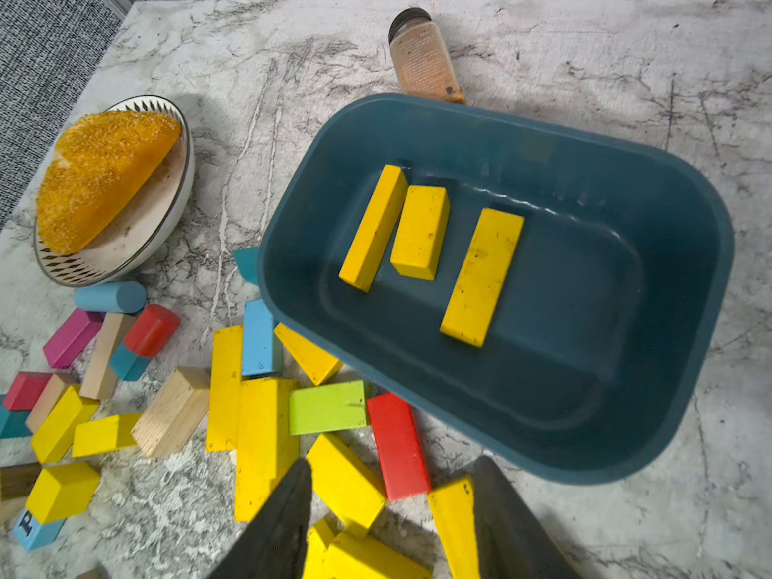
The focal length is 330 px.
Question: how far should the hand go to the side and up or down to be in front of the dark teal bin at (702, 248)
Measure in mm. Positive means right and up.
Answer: (148, 33)

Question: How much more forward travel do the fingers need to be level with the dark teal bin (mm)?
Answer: 91

